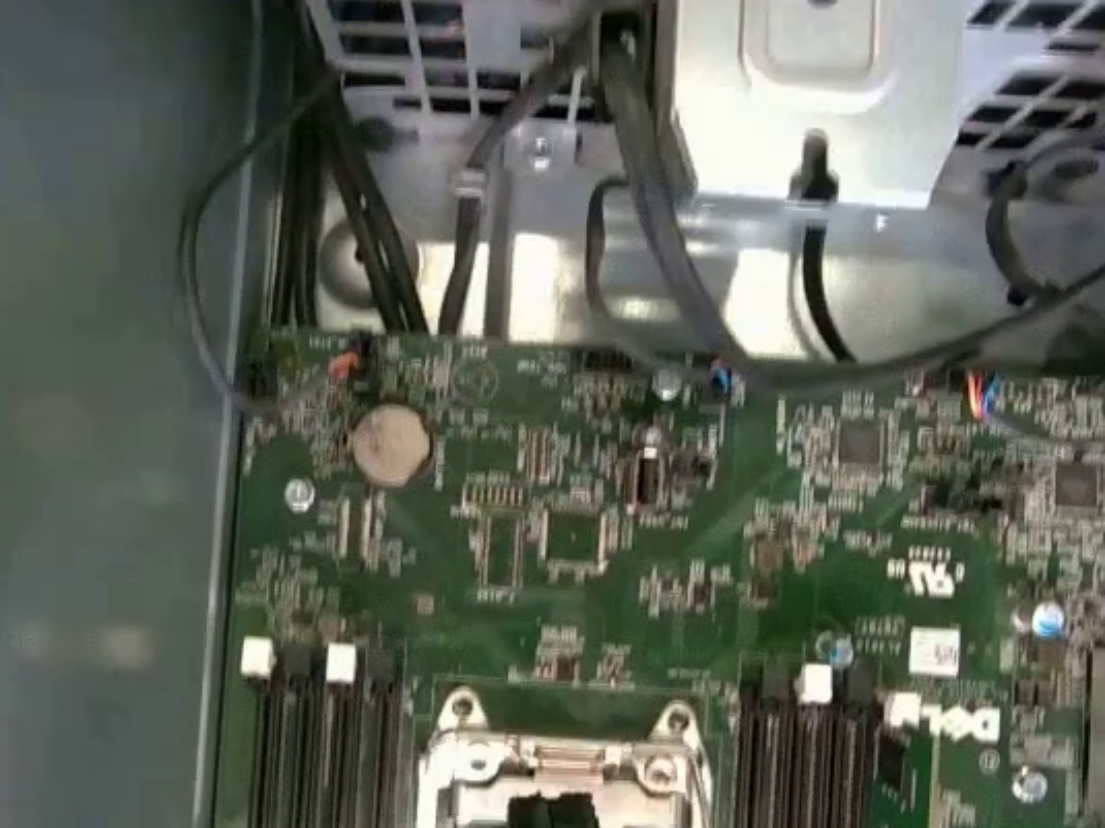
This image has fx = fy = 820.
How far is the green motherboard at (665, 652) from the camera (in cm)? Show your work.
True size ≈ 22.6 cm
Endpoints: (229, 637), (1094, 668)
Apparent size = √((1094 - 229)² + (668 - 637)²) = 866 px
Distance from the camera = focal length · true size / apparent size = 820 · 22.6 / 866 = 21.4 cm
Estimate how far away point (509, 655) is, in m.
0.213
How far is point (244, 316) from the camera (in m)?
0.213
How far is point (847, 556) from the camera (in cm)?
21.4
